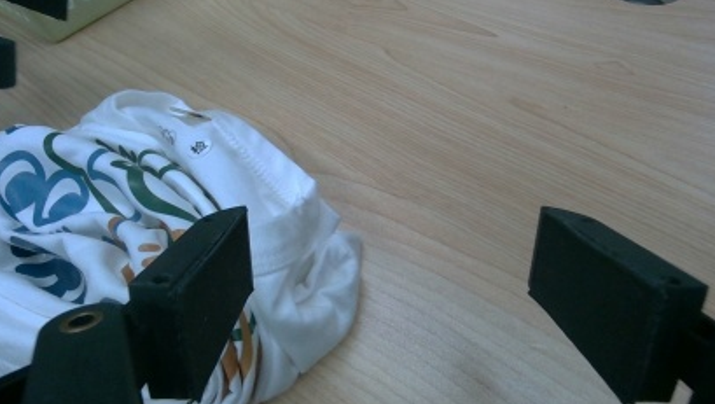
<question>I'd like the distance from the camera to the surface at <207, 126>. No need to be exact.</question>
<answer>roughly 16 centimetres</answer>
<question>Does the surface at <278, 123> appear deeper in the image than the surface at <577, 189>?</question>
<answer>yes</answer>
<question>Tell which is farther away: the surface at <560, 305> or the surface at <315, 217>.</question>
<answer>the surface at <315, 217></answer>
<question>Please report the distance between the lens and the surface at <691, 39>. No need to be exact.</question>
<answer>roughly 23 centimetres</answer>
